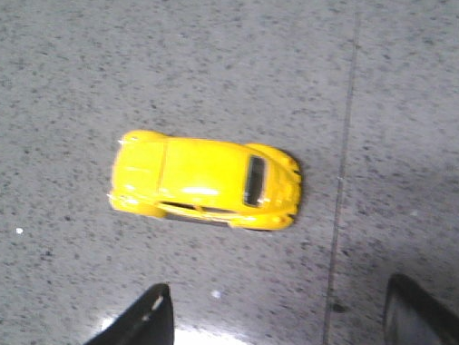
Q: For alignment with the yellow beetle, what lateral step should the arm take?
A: left 23 millimetres
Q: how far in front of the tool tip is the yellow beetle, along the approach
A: 113 millimetres
